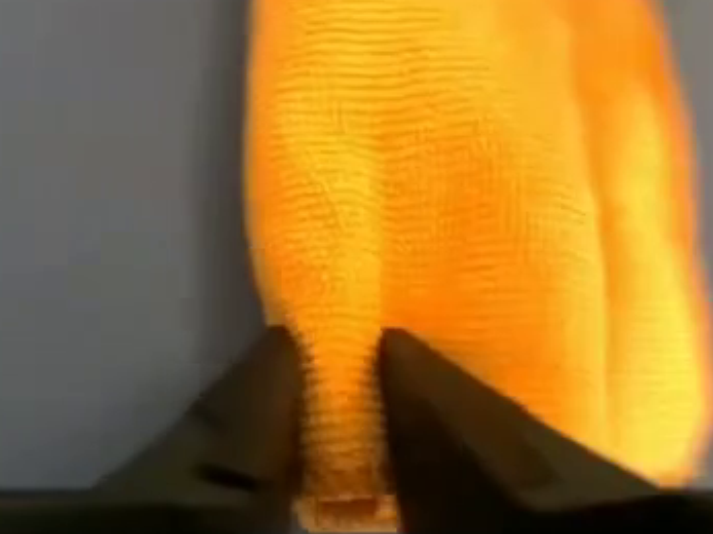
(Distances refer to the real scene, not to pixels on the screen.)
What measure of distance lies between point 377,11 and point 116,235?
66mm

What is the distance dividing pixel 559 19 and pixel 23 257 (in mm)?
120

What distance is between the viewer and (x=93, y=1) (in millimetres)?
139

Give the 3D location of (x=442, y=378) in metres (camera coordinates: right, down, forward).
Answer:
(0.010, 0.014, 0.086)

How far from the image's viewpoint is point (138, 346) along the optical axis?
0.394 feet

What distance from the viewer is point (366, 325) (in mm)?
107

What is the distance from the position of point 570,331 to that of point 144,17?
11.0 centimetres

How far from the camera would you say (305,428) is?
0.100 metres

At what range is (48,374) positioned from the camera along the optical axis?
4.34 inches

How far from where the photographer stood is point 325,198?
111 mm

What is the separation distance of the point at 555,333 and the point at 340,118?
52mm

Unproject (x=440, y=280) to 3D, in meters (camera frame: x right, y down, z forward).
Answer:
(0.014, 0.002, 0.114)

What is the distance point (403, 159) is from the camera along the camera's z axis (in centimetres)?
11.9

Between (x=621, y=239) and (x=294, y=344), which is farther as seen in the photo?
(x=621, y=239)

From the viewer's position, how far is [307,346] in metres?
0.102

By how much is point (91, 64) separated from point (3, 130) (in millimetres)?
25

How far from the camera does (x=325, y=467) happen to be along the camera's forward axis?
0.323 ft

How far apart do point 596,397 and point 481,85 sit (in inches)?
2.33

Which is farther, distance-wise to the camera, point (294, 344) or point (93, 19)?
point (93, 19)

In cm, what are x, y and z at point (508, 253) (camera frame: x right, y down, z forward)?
(2.6, -0.2, 11.8)
